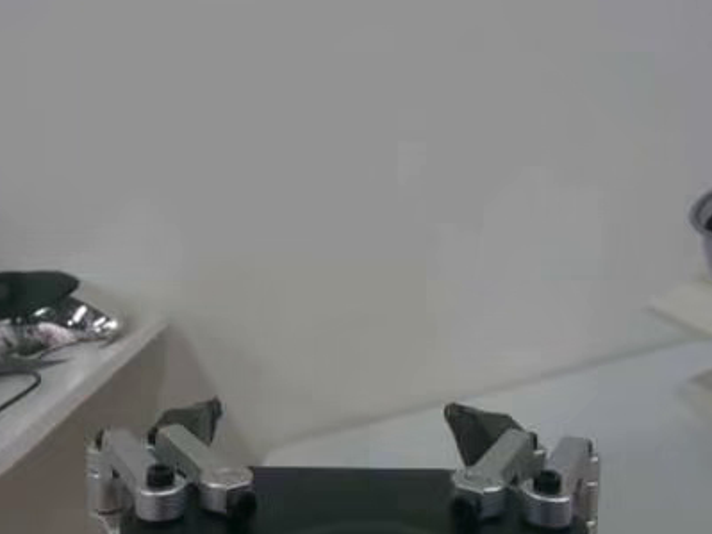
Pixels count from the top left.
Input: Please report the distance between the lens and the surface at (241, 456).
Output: 0.765 m
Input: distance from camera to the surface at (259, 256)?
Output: 0.702 m
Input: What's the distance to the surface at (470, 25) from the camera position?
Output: 0.630 m
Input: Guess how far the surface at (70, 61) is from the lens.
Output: 0.667 m
